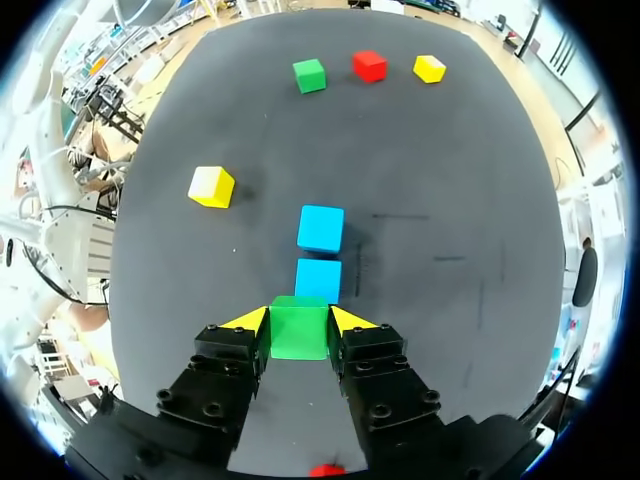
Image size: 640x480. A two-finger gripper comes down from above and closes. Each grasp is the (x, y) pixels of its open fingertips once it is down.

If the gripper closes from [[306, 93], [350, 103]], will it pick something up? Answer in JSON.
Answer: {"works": false, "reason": "finger_hits_object"}

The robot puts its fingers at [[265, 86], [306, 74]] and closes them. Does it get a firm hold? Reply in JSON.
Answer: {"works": false, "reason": "finger_hits_object"}

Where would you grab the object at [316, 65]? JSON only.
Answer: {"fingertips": [[288, 85], [331, 77]]}

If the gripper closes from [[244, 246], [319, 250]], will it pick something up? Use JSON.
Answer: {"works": false, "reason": "finger_hits_object"}

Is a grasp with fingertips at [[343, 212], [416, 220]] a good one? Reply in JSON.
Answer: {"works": false, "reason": "finger_hits_object"}

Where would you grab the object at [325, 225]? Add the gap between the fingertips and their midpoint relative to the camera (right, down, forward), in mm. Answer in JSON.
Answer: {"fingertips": [[291, 229], [355, 237]], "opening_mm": 53, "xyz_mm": [15, 1, 170]}

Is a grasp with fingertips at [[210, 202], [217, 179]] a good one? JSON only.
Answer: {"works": false, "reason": "too_narrow"}

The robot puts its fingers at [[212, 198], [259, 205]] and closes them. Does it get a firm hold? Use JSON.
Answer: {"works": false, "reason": "finger_hits_object"}

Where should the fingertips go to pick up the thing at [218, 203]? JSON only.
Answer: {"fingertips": [[212, 222], [227, 161]]}

